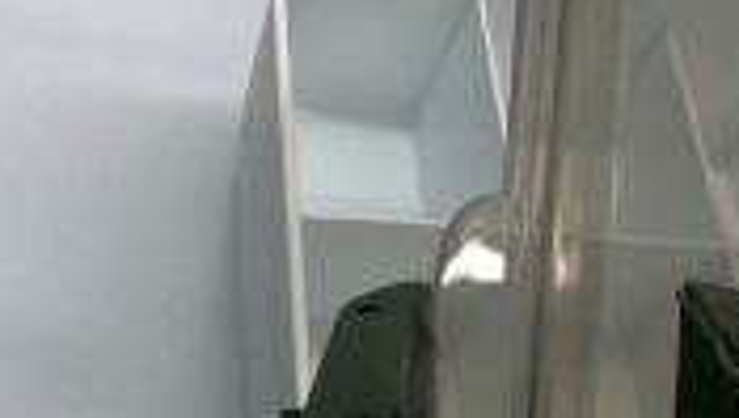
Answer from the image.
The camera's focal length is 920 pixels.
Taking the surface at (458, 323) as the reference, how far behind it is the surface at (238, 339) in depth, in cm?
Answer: approx. 14.6 cm
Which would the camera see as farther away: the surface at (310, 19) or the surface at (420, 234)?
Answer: the surface at (310, 19)
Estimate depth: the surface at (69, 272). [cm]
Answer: approx. 24.1 cm
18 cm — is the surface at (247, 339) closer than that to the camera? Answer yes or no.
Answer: no
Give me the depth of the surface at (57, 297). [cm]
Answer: approx. 23.7 cm
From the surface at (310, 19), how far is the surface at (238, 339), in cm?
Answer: approx. 8.8 cm
